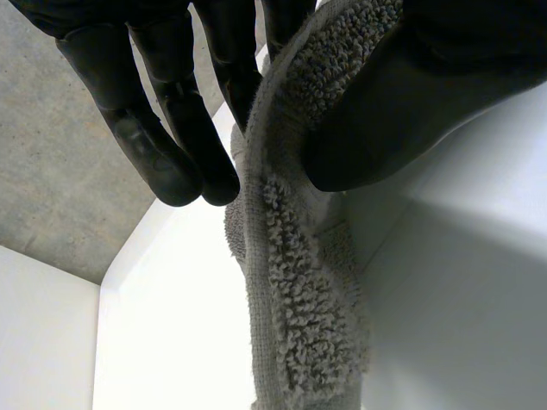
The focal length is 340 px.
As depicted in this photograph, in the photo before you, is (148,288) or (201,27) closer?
(148,288)

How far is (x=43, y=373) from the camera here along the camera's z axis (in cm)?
39.4

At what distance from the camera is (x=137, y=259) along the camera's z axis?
546 millimetres

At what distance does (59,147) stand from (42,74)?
0.118m

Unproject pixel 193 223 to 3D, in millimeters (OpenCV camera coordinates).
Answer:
(-105, 25, 446)

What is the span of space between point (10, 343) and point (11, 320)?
0.045m

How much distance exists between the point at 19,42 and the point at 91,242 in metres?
0.347

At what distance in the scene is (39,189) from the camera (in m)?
0.584

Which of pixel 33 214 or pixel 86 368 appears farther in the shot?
pixel 33 214

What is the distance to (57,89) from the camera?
55.5 centimetres

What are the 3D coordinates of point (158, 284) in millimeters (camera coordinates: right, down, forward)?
(-146, 101, 427)

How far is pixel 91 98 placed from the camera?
1.900 ft

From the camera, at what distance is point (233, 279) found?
30.9cm

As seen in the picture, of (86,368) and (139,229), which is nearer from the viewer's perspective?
(86,368)

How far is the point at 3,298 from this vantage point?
469mm

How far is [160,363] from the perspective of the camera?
322mm

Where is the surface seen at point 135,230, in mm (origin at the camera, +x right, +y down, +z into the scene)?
(-267, 50, 654)

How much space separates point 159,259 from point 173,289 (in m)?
0.097

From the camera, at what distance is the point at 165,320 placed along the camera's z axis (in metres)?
0.361

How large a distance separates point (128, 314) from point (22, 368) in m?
0.121

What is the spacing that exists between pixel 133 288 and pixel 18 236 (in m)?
0.270
